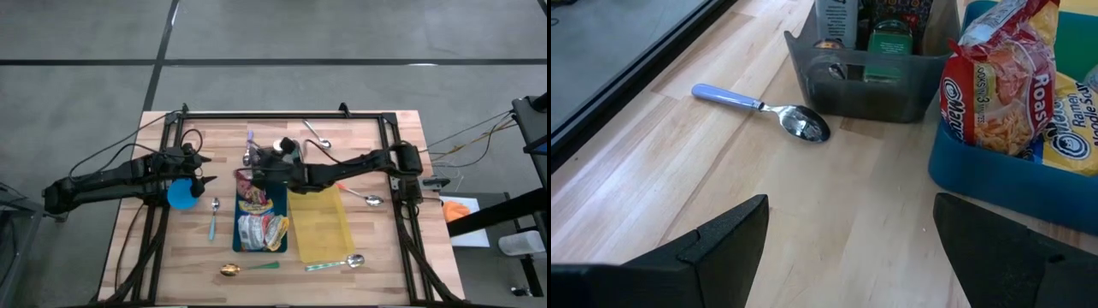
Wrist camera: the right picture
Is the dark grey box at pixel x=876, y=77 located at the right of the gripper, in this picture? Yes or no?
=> Yes.
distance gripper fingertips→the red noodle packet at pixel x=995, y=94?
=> 10.4 centimetres in a straight line.
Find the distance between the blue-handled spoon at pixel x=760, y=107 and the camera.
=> Looks like 27.2 centimetres.
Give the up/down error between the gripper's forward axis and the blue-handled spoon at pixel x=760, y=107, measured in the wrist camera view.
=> 0.8 centimetres up in the tool frame.
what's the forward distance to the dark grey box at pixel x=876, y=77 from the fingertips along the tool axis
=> 13.7 centimetres or so.
